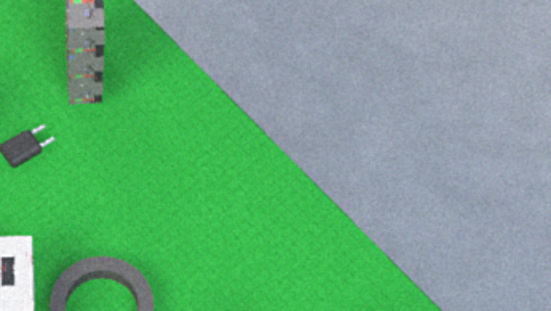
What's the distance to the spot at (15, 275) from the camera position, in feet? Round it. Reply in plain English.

The distance from the camera to the spot at (15, 275) comes out to 5 ft.

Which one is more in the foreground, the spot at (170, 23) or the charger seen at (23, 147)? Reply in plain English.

Depth-wise, of the spot at (170, 23) and the charger seen at (23, 147), the nearer is the charger seen at (23, 147).

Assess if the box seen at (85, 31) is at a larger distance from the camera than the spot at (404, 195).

no

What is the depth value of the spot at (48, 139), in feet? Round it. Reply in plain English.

The distance between the lens and the spot at (48, 139) is 5 ft.

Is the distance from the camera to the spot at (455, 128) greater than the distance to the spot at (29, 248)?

yes

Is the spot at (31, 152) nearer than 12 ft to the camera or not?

yes

